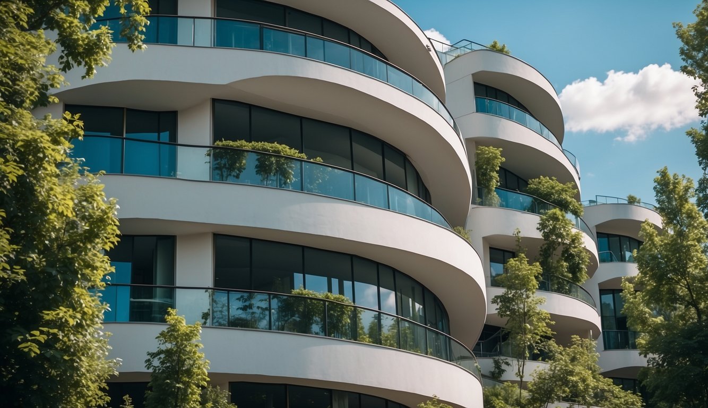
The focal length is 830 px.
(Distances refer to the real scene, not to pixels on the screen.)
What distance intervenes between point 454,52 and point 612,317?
62.3ft

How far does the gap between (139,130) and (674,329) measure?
780 inches

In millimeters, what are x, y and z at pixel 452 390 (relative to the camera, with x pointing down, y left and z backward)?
(5246, -2776, -23406)

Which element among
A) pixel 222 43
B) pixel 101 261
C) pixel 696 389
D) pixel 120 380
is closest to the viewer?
pixel 101 261

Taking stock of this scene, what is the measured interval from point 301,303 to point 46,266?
871cm

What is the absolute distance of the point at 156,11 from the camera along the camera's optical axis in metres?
24.2

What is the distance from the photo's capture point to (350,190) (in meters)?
22.2

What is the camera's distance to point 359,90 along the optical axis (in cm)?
2392

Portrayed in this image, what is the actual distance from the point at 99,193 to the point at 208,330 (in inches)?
252

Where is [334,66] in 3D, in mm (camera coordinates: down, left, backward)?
(-3912, 565, -23578)

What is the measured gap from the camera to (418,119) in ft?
83.7

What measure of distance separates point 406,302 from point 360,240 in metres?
3.84

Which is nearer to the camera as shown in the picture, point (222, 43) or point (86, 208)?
point (86, 208)

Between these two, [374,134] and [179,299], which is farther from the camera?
[374,134]

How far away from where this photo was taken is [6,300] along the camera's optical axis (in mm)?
12203

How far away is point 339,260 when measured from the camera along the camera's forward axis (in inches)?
898

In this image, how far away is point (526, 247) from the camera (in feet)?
126

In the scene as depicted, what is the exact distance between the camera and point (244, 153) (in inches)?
826

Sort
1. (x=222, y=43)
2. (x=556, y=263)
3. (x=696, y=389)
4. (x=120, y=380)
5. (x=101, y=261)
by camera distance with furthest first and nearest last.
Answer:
1. (x=556, y=263)
2. (x=696, y=389)
3. (x=222, y=43)
4. (x=120, y=380)
5. (x=101, y=261)

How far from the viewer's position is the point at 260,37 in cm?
2288

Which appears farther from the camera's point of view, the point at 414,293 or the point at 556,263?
the point at 556,263

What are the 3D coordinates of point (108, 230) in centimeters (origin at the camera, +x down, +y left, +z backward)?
(42, 386, -1303)

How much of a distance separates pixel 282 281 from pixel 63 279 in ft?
31.8
